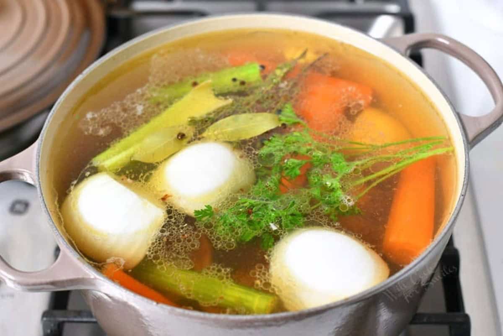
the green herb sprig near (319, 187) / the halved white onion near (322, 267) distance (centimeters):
6.3
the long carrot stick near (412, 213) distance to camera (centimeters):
51.4
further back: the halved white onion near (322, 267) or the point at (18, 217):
point at (18, 217)
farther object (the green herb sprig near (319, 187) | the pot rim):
green herb sprig
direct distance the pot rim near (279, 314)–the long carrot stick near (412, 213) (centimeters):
13.0
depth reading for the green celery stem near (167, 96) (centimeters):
59.4
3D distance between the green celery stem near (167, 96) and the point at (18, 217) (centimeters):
14.3
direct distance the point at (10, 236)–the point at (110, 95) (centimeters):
12.6
